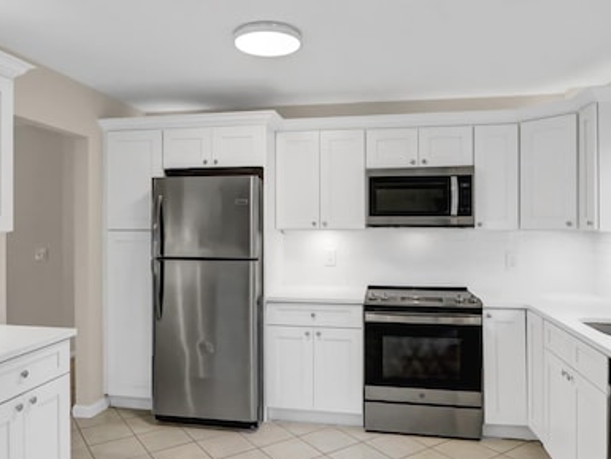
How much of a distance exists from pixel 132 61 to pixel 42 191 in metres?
2.58

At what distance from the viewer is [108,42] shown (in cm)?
263

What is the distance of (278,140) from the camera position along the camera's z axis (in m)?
3.78

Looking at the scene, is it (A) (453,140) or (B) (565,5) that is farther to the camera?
(A) (453,140)

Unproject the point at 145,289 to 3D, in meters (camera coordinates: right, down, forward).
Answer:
(-1.22, 0.46, 3.63)

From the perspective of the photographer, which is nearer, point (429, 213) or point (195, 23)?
point (195, 23)

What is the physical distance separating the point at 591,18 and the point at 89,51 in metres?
2.68

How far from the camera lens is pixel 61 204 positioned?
5.09 m

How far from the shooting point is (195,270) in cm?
335

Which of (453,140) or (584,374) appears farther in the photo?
(453,140)

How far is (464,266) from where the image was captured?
389 centimetres

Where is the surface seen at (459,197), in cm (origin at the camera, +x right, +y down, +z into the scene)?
(109, -23, 351)

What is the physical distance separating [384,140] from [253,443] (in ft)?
7.64

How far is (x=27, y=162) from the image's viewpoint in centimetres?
472

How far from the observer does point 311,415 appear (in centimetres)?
358

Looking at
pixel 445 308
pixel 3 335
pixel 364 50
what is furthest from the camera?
pixel 445 308

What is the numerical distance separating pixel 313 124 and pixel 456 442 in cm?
245

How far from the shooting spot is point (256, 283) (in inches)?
132

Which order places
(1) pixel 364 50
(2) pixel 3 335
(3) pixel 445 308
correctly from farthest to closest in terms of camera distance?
(3) pixel 445 308 → (1) pixel 364 50 → (2) pixel 3 335

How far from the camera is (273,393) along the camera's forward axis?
3554 mm

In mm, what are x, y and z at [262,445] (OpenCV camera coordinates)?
(-287, 1415, 3185)

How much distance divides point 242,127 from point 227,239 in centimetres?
83

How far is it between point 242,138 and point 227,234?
2.38ft
